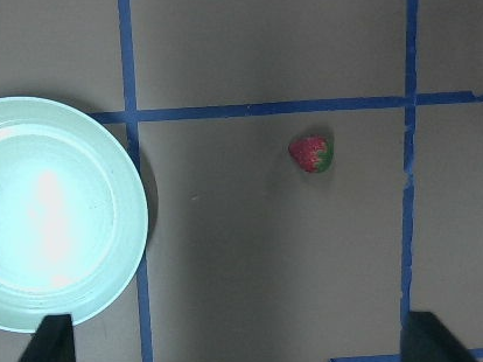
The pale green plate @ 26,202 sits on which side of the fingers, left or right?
left

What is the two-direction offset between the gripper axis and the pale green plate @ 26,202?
left 163mm, then down 29mm

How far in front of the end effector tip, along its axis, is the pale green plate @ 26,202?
301mm

